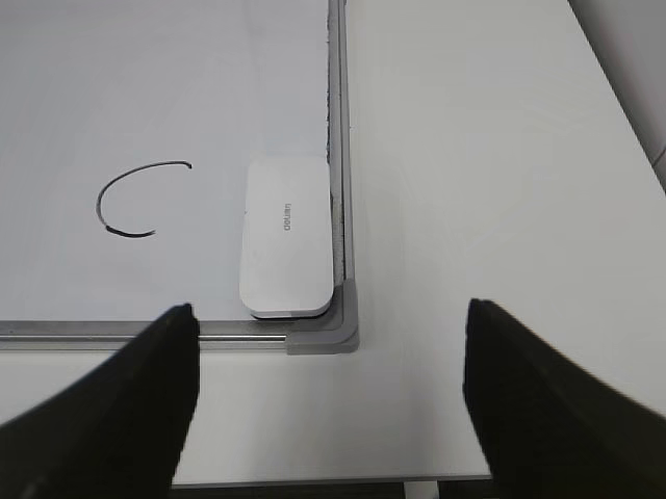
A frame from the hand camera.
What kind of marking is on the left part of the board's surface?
There is a single dark curved line, shaped a bit like a letter C.

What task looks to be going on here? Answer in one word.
Erasing

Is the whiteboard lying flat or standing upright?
It is lying flat on the table.

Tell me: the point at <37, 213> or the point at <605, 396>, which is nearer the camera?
The point at <605, 396>.

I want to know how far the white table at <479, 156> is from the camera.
16.8 inches.

